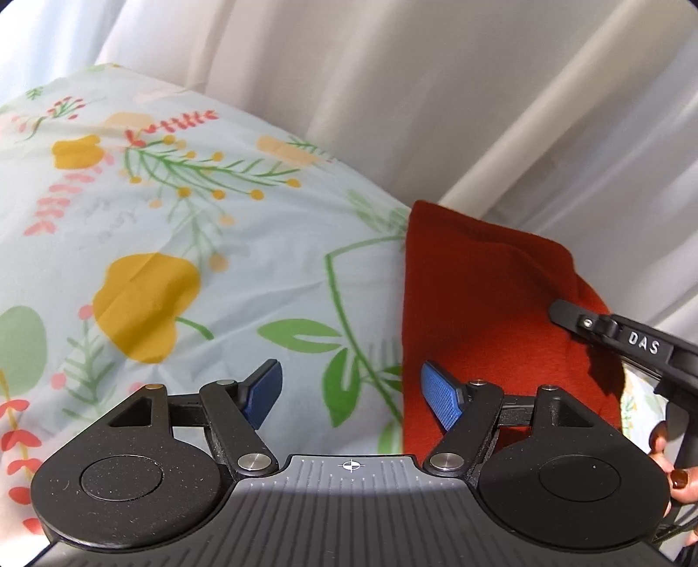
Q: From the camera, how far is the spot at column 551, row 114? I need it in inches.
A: 9.9 in
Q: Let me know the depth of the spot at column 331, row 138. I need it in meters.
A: 0.362 m
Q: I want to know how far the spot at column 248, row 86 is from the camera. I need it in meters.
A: 0.338 m
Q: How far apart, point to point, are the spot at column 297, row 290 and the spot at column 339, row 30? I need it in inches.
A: 11.2 in
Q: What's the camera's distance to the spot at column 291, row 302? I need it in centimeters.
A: 21.7 cm
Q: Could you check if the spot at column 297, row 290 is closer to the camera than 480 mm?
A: Yes
